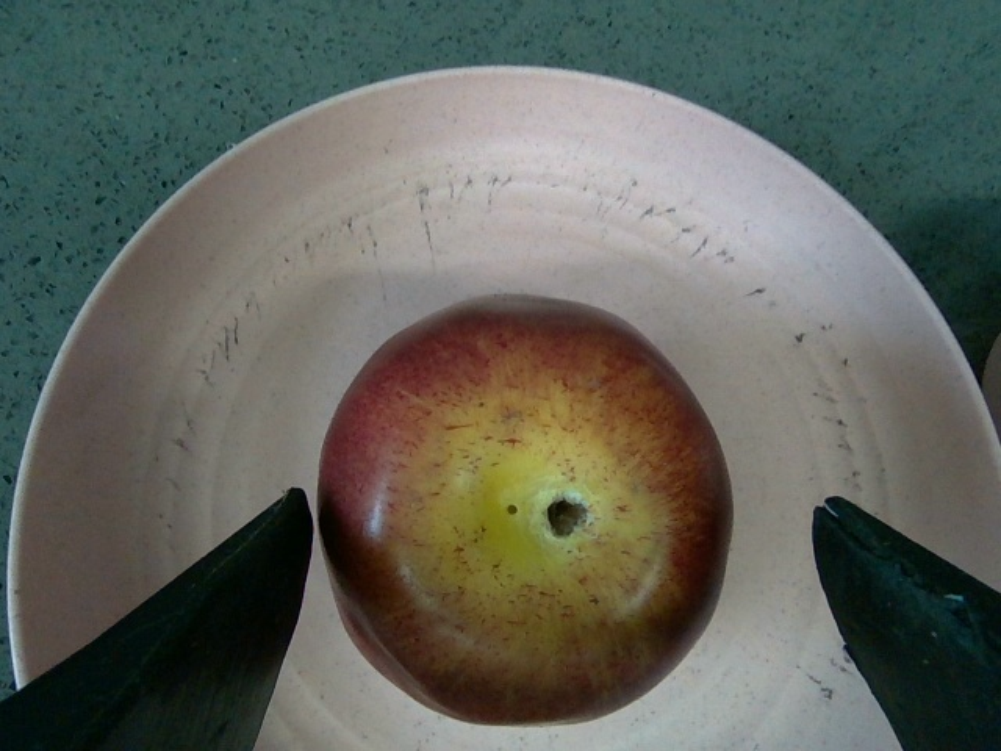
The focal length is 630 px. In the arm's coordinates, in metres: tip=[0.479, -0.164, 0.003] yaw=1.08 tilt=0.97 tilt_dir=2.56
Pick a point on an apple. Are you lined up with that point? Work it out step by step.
Apple: pixel (526, 509)
Going straight down, the gripper lands at: (553, 515)
Error right in the image ~ -0.007 m
Error up in the image ~ -0.002 m
Image right, in the arm's axes = (cos(yaw), sin(yaw)) = (cos(1.08), sin(1.08)) = (0.471, 0.882)
Image up, in the arm's axes = (-sin(yaw), cos(yaw)) = (-0.882, 0.471)
Move = error right * image right + error up * image up = -0.007 * (0.471, 0.882) + (-0.002) * (-0.882, 0.471) = (-0.002, -0.007) m
New position = tip + move = (0.479, -0.164) + (-0.002, -0.007) = (0.477, -0.171) m
Distance to move = sqrt((-0.002)**2 + (-0.007)**2) = 0.007 m
Lined up (within 0.02 m)? 0.007 < 0.02, so yes
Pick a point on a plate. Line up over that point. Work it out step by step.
Plate: pixel (409, 196)
Going straight down, the gripper lands at: (553, 515)
Error right in the image ~ -0.030 m
Error up in the image ~ 0.102 m
Image right, in the arm's axes = (cos(yaw), sin(yaw)) = (cos(1.08), sin(1.08)) = (0.471, 0.882)
Image up, in the arm's axes = (-sin(yaw), cos(yaw)) = (-0.882, 0.471)
Move = error right * image right + error up * image up = -0.030 * (0.471, 0.882) + 0.102 * (-0.882, 0.471) = (-0.104, 0.022) m
New position = tip + move = (0.479, -0.164) + (-0.104, 0.022) = (0.375, -0.142) m
Distance to move = sqrt((-0.104)**2 + 0.022**2) = 0.106 m
Lined up already (within 0.02 m)? 0.106 >= 0.02, so no
